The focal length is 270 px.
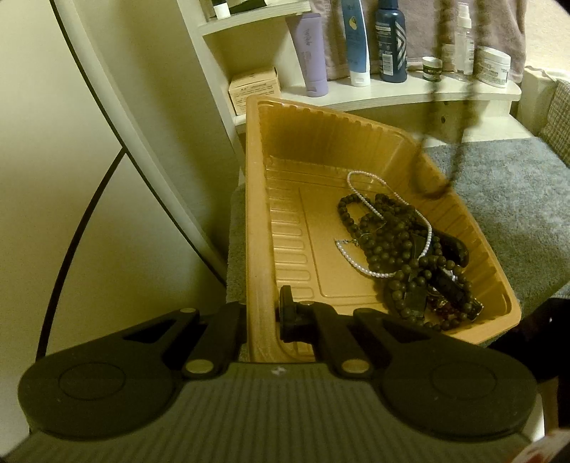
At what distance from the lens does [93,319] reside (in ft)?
0.73

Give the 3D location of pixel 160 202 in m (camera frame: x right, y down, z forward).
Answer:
(-0.198, -0.043, 0.420)

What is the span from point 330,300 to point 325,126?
185 mm

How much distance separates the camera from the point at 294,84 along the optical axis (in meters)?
0.34

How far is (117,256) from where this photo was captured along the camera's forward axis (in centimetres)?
28.9

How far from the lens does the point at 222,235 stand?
22.06 inches

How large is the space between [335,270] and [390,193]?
0.14 m

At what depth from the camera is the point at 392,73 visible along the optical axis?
29.0cm

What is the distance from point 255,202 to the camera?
0.507ft

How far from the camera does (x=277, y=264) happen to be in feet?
0.67

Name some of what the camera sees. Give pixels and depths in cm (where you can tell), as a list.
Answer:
- grey mat (498,199): 25.4 cm
- white pearl necklace (370,206)
- blurred dark bead strand (436,107)
- tan plastic tray (253,185): 16.4 cm

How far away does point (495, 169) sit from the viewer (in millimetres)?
284

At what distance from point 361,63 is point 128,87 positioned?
32.4 centimetres

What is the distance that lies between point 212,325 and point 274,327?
0.03 m

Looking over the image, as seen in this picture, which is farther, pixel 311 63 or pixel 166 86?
pixel 166 86

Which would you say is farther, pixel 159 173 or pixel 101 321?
pixel 159 173

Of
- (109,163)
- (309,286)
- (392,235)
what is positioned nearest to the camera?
(309,286)

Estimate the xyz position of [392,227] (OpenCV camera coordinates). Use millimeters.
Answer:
(101, -1, 223)
